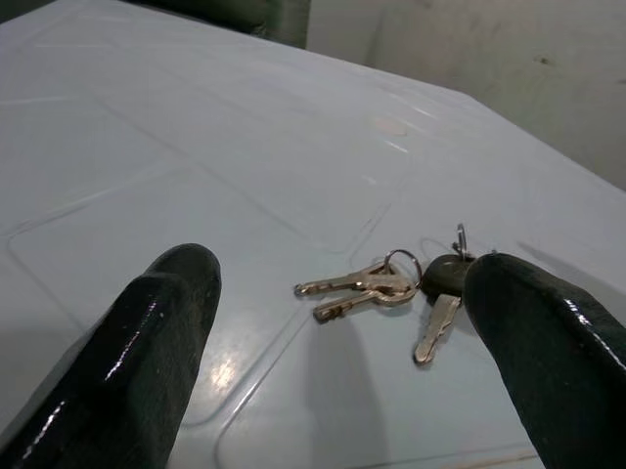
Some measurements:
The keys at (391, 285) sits 7.2 inches from the camera.
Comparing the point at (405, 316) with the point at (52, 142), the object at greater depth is the point at (52, 142).
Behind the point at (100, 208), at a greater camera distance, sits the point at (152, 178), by 1.3 inches.
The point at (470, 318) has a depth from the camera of 4.0 inches.
